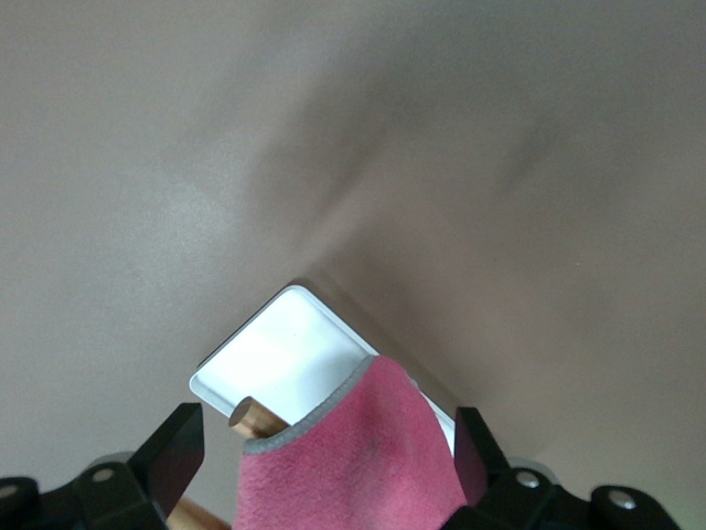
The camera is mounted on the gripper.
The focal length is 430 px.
From the camera's viewpoint, the farther of the surface at <462, 358> and the surface at <478, 507> is the surface at <462, 358>.
The camera sees the surface at <79, 110> at a depth of 0.22 m.
Measured in 3D, the distance from the surface at <462, 358> to the surface at <237, 304> is 0.16 m.
The Euclidean distance from the surface at <468, 396> to the surface at <288, 358> measures 0.14 m.
Seen from the camera, the surface at <468, 396> lies at a depth of 0.32 m.
The z-distance from the camera to the surface at <288, 358> is 0.29 m.
